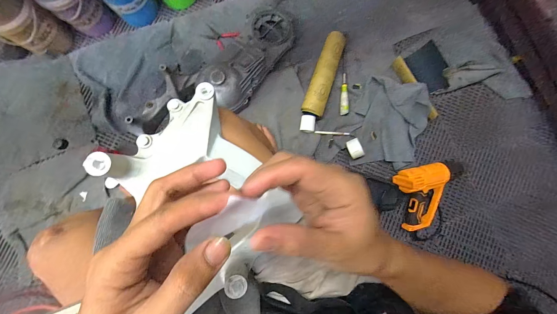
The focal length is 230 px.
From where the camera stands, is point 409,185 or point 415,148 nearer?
point 409,185

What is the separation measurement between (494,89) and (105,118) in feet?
4.51

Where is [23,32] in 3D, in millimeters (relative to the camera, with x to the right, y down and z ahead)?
(-794, -387, 729)

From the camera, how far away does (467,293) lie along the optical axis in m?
0.24

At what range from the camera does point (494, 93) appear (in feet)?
2.64

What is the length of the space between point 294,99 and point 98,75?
702 millimetres

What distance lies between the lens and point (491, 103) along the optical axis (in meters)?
0.82

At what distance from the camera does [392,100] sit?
77.9cm

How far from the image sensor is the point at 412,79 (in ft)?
2.50

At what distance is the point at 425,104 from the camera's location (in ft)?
2.44

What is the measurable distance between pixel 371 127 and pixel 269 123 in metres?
0.34

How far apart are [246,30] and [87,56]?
580 mm

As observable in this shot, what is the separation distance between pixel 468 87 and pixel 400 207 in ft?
1.56

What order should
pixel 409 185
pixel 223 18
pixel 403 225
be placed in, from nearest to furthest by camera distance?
pixel 409 185 → pixel 403 225 → pixel 223 18

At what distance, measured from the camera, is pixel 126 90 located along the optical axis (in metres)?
0.82

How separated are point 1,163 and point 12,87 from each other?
0.871ft

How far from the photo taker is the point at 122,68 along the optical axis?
83.2 centimetres

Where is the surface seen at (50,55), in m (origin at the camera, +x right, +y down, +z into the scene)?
(-0.793, -0.354, 0.813)

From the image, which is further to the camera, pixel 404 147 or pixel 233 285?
pixel 404 147

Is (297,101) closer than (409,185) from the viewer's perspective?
No

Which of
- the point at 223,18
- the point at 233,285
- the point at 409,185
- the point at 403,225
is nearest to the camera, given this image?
the point at 233,285

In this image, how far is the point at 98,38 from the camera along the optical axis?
85.4 centimetres

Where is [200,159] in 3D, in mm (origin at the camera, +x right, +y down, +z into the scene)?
(-98, 3, 292)
